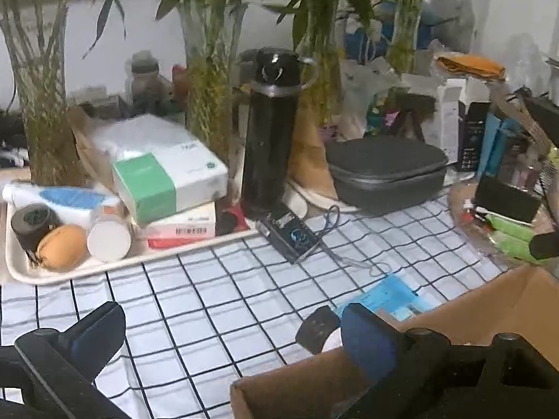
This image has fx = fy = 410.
length (the green-and-white tissue box at pixel (x=162, y=183)) - 14.0 cm
farther from camera (the green-and-white tissue box at pixel (x=162, y=183) vs the cardboard box at pixel (x=526, y=301)) - the green-and-white tissue box
